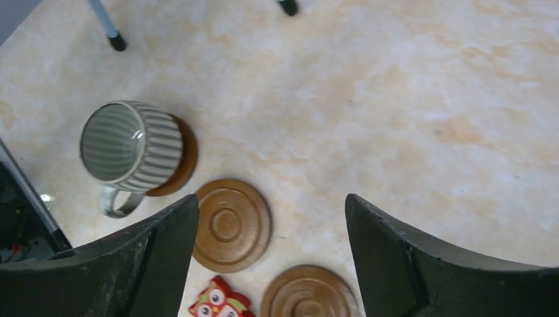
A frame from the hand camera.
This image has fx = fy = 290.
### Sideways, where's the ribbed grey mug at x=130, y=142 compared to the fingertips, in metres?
Left 0.187 m

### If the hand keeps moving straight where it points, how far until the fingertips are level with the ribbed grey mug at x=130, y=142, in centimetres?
17.3 cm

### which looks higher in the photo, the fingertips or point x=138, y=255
The fingertips

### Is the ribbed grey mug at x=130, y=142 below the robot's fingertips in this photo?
No

